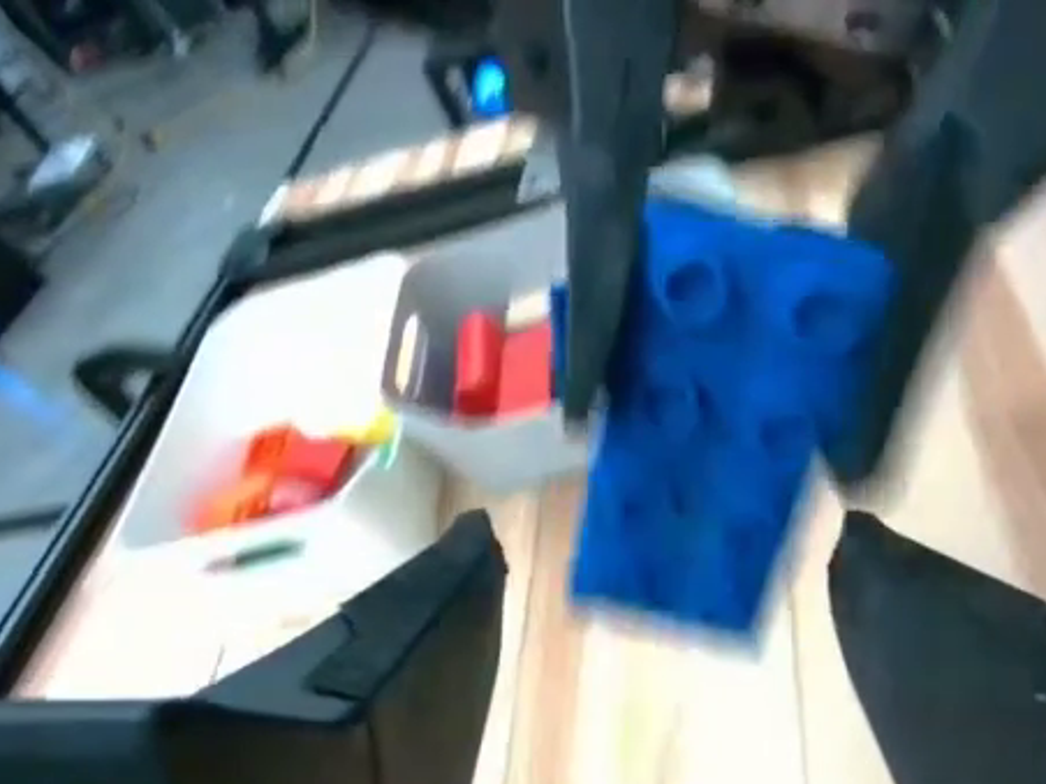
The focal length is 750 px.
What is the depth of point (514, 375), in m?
0.395
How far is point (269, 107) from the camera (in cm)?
416.7
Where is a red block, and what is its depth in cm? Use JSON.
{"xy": [528, 345], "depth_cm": 40.8}
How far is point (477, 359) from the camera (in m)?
0.411
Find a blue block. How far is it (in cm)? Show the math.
Position in the image: (755, 308)
Edges: (681, 623), (774, 224)
Span in the image = sqrt((774 - 681)^2 + (623 - 224)^2) = 410 px
Actual span: about 5.2 cm
Distance from the camera = focal length * actual span / span in the image = 750 * 5.2 / 410 = 9.5 cm
